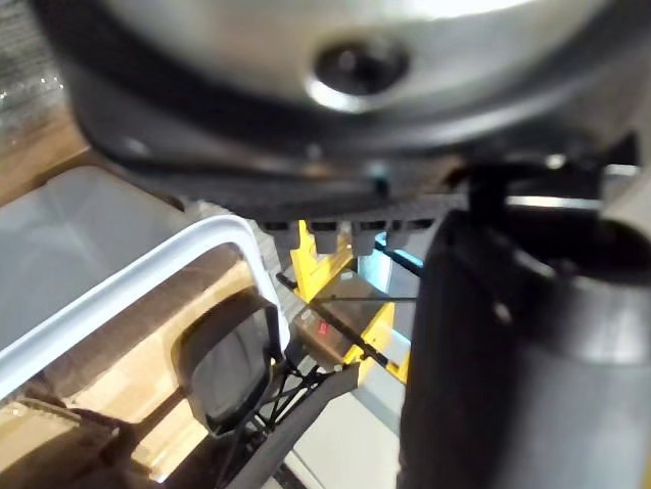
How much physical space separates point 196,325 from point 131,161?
373 mm

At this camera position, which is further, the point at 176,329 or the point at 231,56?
the point at 176,329

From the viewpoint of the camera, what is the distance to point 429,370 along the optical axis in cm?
5.8

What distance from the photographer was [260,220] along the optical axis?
8.8 centimetres

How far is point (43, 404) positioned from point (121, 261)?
158 millimetres

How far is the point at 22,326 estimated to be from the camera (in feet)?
0.90

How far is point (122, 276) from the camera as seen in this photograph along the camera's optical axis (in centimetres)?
30.1

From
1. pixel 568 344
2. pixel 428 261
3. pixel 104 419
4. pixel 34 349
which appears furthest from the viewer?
pixel 104 419

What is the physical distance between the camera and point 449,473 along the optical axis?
0.05m

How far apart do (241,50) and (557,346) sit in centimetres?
5.8

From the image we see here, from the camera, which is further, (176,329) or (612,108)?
(176,329)

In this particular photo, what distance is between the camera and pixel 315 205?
6.9cm

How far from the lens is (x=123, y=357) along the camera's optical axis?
33.6 centimetres

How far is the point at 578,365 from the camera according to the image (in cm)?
4.0

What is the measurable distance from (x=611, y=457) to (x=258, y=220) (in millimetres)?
86

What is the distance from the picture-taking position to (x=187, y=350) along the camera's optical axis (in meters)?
0.39

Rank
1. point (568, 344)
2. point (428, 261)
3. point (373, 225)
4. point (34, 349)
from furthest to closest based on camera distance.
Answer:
point (34, 349) > point (373, 225) > point (428, 261) > point (568, 344)

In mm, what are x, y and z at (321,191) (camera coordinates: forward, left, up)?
(62, 1, 10)

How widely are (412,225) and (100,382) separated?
39.6 centimetres

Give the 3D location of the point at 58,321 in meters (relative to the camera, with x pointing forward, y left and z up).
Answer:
(0.280, 0.238, -0.069)

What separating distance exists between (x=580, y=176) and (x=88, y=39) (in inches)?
2.90

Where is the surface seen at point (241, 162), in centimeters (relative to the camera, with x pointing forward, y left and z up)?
(5.4, 1.4, 1.4)
